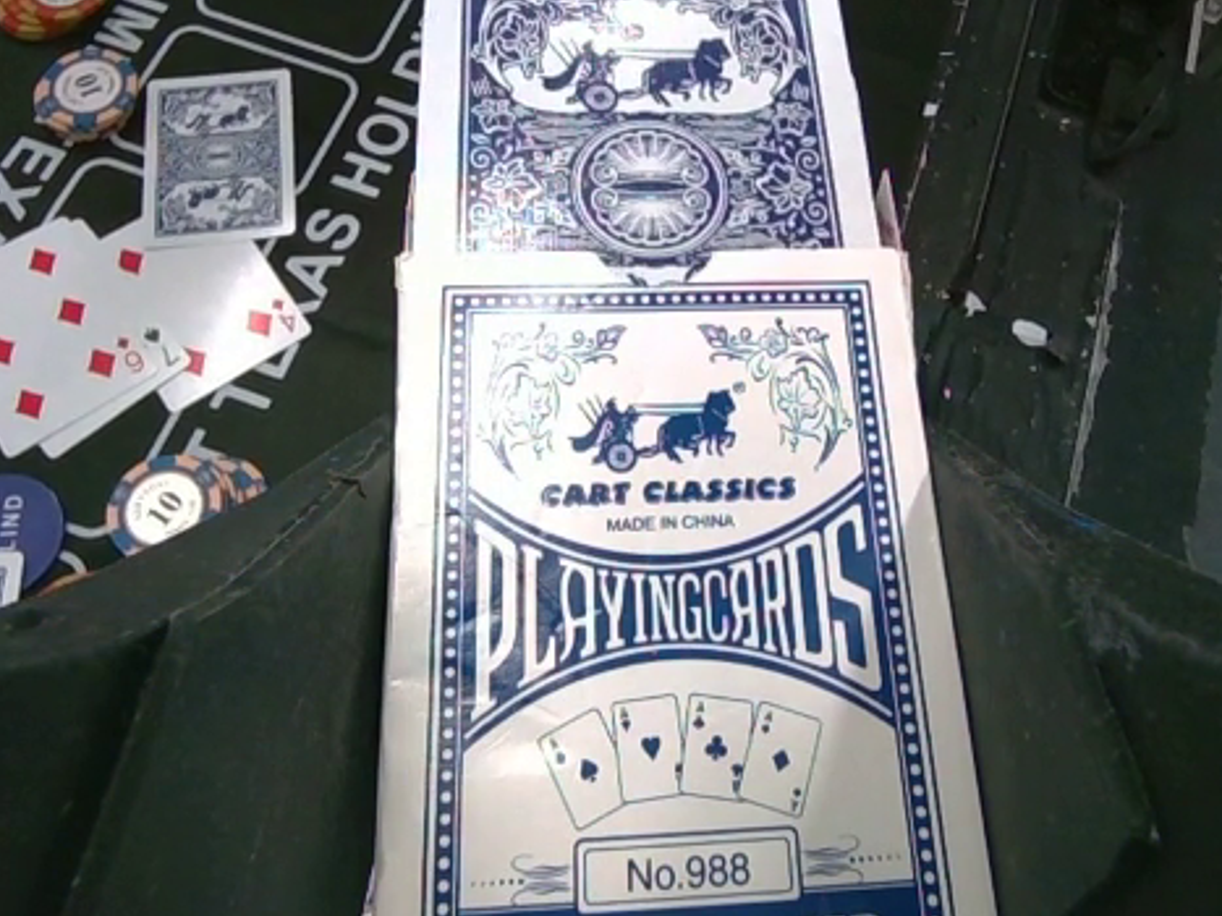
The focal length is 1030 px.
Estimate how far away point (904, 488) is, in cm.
12.2
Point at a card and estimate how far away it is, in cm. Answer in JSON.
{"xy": [221, 132], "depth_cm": 46.1}
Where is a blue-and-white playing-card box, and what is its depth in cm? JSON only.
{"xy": [676, 707], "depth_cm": 10.9}
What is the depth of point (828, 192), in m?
0.143
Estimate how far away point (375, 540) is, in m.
0.115
